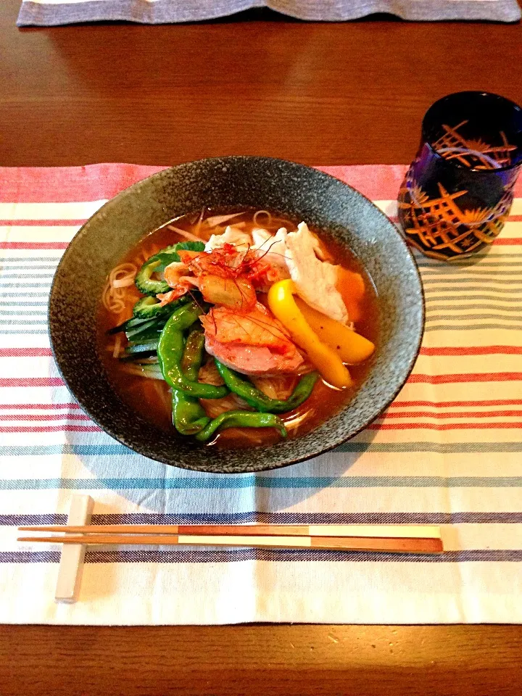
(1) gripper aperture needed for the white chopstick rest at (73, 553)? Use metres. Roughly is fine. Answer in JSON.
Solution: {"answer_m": 0.01}
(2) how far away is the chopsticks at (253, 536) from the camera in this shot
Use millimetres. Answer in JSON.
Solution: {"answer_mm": 324}
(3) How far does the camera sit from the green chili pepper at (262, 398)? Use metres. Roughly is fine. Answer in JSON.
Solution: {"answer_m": 0.35}
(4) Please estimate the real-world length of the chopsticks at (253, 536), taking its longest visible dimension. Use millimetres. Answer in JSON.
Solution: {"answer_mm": 222}
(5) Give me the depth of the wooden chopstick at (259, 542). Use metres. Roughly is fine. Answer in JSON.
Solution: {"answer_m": 0.32}
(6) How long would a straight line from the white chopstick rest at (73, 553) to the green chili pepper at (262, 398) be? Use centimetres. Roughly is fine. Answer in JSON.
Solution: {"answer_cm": 13}
